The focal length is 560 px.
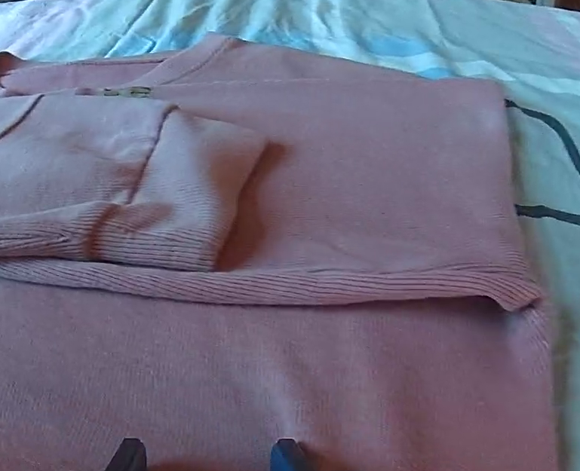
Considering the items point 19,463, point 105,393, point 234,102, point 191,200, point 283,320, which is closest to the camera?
point 19,463

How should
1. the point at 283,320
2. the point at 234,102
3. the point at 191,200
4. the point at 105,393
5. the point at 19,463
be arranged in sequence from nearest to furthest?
the point at 19,463, the point at 105,393, the point at 283,320, the point at 191,200, the point at 234,102

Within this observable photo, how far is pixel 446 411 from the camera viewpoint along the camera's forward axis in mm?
160

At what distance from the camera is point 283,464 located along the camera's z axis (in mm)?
112

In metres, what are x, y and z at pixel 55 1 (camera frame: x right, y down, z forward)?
(-0.239, -0.261, 0.532)

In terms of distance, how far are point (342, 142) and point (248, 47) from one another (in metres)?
0.131

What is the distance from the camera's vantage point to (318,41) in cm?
38.8

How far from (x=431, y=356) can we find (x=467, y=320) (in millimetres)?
21

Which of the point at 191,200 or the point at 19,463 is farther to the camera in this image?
the point at 191,200

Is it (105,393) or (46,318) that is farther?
(46,318)

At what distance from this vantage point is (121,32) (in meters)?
0.426

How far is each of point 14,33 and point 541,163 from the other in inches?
17.79

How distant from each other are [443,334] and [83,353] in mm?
122

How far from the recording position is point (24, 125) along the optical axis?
0.286 meters

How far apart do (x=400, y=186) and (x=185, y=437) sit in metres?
0.144

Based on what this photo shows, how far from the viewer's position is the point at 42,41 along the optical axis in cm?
43.3

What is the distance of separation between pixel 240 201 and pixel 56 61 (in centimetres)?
24.8

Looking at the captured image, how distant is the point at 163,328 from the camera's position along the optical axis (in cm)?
18.7

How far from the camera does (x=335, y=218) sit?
0.747 ft

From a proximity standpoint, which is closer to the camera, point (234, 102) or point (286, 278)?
point (286, 278)

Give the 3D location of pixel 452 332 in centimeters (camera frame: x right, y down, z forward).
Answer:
(5.5, 3.1, 18.3)

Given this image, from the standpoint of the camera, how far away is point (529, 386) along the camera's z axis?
16.5cm

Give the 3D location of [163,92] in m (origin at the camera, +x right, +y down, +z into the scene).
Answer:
(-0.072, -0.086, 0.319)
